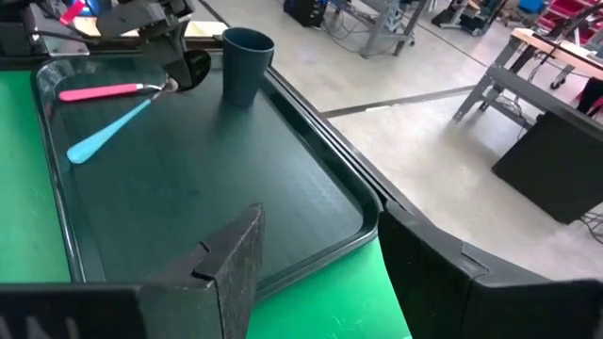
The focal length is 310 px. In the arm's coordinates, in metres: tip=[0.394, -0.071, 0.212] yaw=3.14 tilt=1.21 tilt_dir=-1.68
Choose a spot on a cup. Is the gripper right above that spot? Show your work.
Cup: pixel (250, 51)
Going straight down, the gripper lands: below the picture
Offset right in the picture ≈ -0.059 m
Offset up in the picture ≈ 0.385 m
Picture right, in the arm's axes = (cos(yaw), sin(yaw)) = (cos(3.14), sin(3.14)) = (-1.000, 0.002)
Picture up, in the arm's axes = (-sin(yaw), cos(yaw)) = (-0.002, -1.000)
Move = offset right × picture right + offset up × picture up = -0.059 × (-1.000, 0.002) + 0.385 × (-0.002, -1.000) = (0.058, -0.385) m
New position = tip + move = (0.394, -0.071) + (0.058, -0.385) = (0.452, -0.456) m
Distance to move = √(0.058² + (-0.385)²) = 0.389 m
Lined up (within 0.02 m)? 0.389 ≥ 0.02, so no
